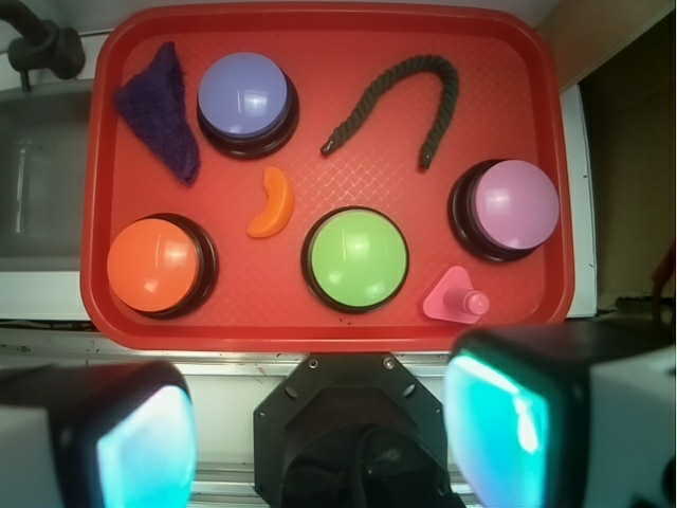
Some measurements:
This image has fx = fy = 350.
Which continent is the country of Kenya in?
Kenya is in Africa.
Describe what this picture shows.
A robot gripper is above a red tray holding four round coloured buttons, a purple cloth, a piece of dark rope, an orange curved piece and a pink triangular piece with a peg.
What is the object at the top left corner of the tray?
A dark purple cloth
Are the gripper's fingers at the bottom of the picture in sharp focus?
No, they are blurry
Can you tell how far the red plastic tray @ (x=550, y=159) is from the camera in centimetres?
approximately 28.9 cm
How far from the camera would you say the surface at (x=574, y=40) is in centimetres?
approximately 26.2 cm
